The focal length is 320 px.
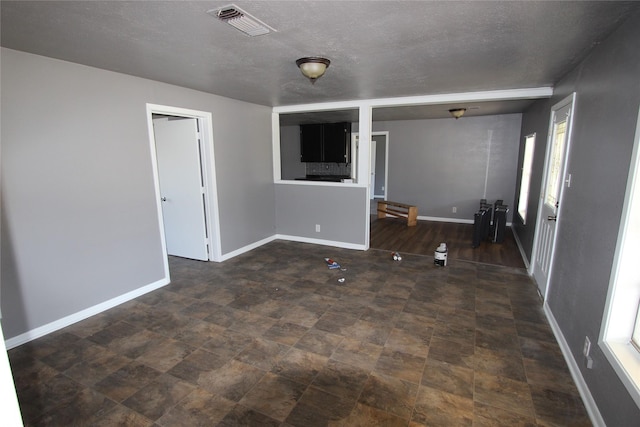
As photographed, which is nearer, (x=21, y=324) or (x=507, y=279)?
(x=21, y=324)

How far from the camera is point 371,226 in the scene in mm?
6789

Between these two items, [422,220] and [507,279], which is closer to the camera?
[507,279]

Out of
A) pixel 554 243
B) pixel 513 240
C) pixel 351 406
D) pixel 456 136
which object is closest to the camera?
pixel 351 406

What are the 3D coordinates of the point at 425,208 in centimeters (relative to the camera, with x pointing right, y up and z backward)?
(242, 11, -738)

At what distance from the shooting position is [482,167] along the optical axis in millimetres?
6691

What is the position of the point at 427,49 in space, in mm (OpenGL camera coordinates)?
(801, 1222, -2396)

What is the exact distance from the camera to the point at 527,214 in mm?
4840

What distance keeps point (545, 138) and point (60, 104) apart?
5.17 meters

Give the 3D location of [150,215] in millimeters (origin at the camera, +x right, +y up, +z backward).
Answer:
(-1856, -22, -3521)

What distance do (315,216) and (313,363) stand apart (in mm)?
3207

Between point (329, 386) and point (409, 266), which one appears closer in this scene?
point (329, 386)

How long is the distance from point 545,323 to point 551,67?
7.59 ft

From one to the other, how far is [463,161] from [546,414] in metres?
5.70

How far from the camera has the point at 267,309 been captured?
3.19 metres

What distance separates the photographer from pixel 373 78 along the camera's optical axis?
330cm

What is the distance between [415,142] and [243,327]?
579 centimetres

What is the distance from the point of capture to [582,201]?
93.5 inches

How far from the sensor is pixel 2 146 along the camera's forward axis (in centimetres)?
238

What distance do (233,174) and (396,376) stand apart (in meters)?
3.49

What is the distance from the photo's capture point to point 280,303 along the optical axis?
3309 millimetres

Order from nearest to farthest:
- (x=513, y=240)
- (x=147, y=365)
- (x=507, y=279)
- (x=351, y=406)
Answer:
(x=351, y=406), (x=147, y=365), (x=507, y=279), (x=513, y=240)

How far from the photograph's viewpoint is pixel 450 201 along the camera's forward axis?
709cm
